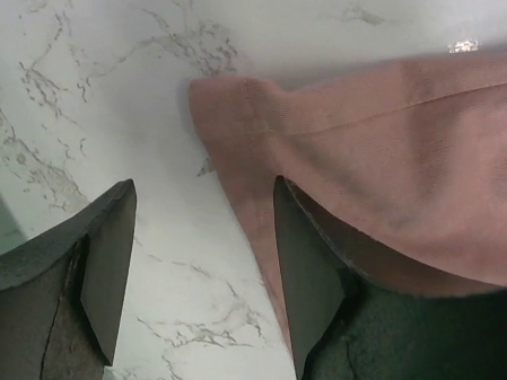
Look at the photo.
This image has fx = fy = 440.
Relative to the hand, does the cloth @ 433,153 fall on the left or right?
To bring the tool in line with the cloth @ 433,153, nudge it right.
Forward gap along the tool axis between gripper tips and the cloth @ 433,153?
Looking down the gripper's axis, the fingertips are behind the cloth @ 433,153 by 1.2 cm.
